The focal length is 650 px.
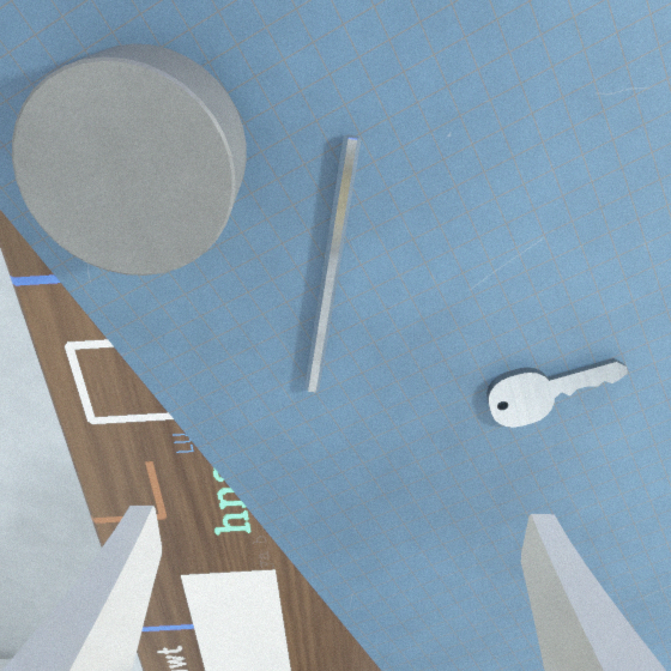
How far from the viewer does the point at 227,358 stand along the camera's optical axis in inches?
8.57

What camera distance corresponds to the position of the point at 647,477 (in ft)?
0.811

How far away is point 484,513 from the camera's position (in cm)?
25.5

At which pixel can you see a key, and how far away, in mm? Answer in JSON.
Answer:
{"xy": [540, 391], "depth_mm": 222}

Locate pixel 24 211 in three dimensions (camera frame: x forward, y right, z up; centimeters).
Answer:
(19.1, -9.1, 3.6)

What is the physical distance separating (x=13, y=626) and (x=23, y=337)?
34.46 inches

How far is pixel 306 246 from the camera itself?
19.8cm

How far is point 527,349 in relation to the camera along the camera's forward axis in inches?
8.58

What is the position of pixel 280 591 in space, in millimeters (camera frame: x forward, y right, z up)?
(275, -23, -107)

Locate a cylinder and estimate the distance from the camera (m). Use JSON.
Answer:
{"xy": [131, 158], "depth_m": 0.156}

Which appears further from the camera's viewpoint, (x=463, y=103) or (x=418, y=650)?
(x=418, y=650)

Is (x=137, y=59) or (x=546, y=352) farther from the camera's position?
(x=546, y=352)

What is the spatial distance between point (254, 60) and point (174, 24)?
0.022 meters

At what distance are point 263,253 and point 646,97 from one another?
116 mm

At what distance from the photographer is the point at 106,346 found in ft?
0.705

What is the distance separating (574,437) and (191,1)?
18.7 centimetres

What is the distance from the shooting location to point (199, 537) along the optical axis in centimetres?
25.9

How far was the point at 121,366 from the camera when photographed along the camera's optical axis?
0.219 m

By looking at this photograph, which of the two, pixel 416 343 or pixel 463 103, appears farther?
pixel 416 343
